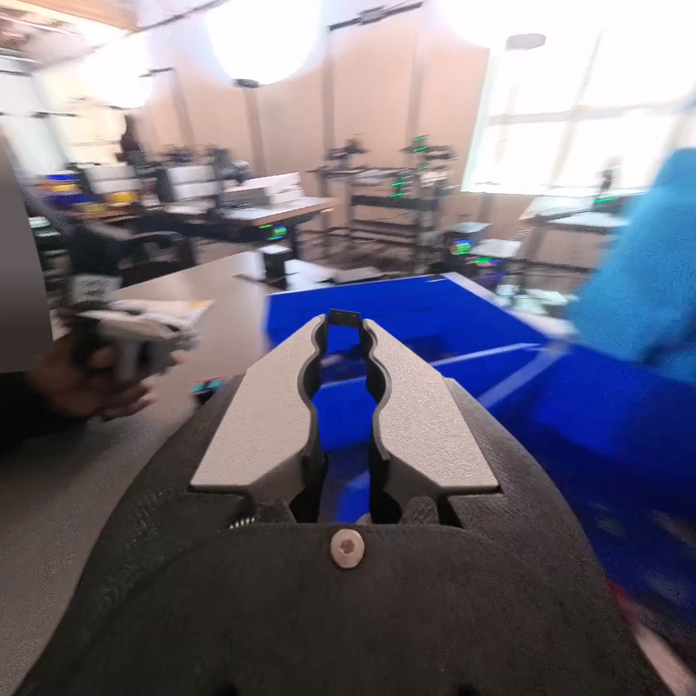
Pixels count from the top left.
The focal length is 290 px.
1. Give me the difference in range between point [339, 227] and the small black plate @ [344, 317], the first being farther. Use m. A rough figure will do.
3.4m
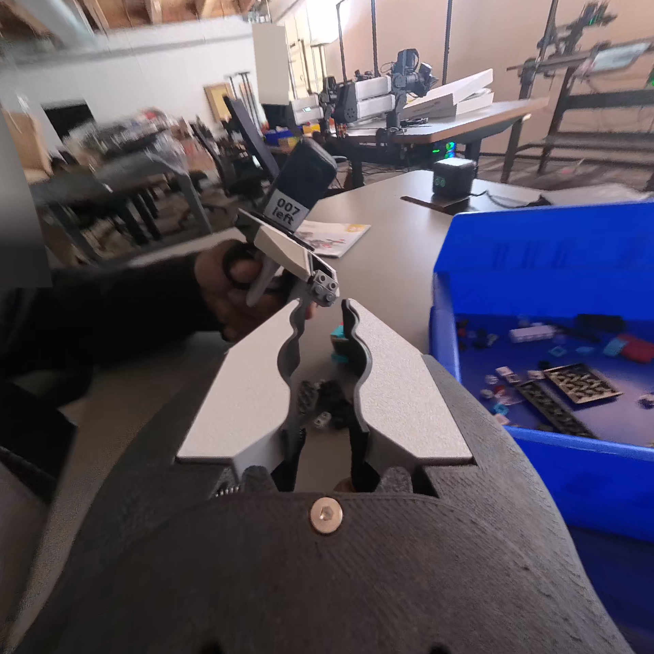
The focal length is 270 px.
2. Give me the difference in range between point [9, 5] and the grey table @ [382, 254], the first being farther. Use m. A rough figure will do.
3.1m
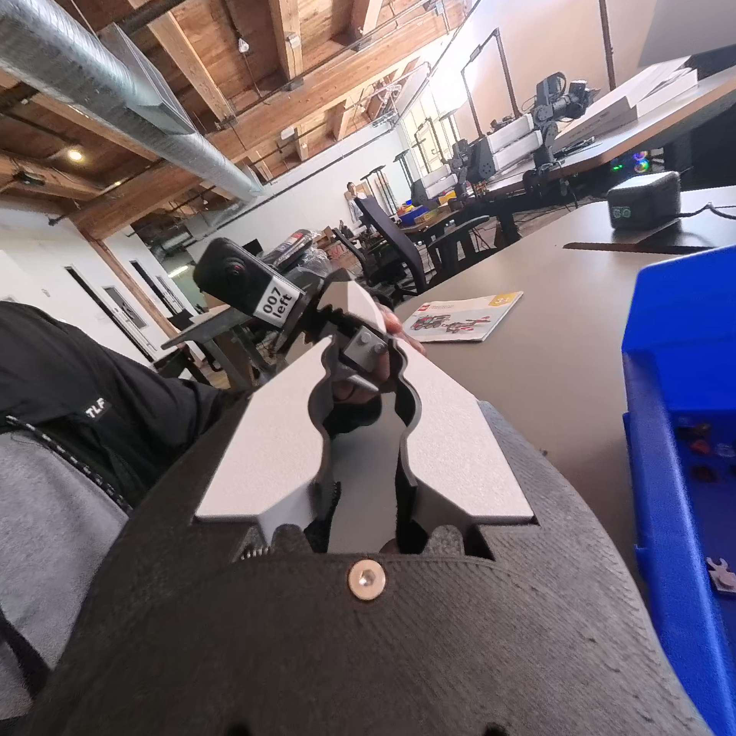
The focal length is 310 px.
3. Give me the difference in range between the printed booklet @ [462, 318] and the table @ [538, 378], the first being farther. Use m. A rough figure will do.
0.2m
